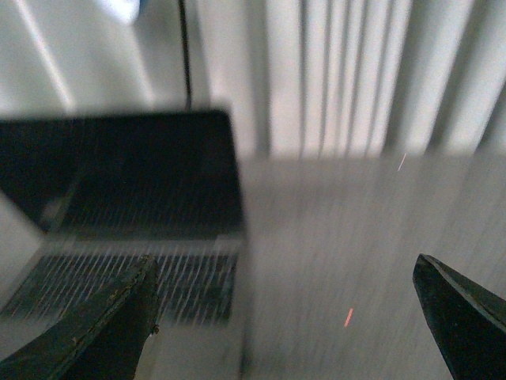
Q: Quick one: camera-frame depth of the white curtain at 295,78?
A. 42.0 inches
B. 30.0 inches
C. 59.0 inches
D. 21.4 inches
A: D. 21.4 inches
